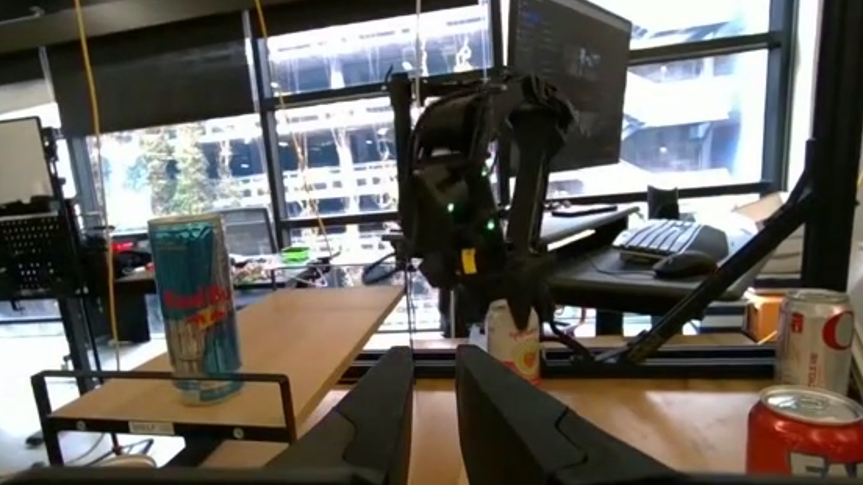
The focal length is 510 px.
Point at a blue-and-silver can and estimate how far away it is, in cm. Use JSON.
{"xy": [196, 310], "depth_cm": 35.3}
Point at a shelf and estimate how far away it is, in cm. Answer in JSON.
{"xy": [269, 343], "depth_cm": 49.4}
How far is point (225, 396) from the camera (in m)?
0.371
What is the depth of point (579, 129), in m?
1.135
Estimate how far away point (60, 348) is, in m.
3.479
